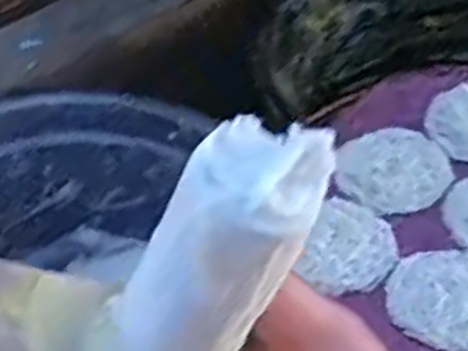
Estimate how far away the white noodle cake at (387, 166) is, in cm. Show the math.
Opposite edges: (334, 173), (455, 174)
True size ≈ 8.8 cm
Apparent size = √((455 − 334)² + (174 − 173)²) = 121 px
Focal length ≈ 870 px
Depth = focal length × true size / apparent size = 870 × 8.8 / 121 = 63.3 cm
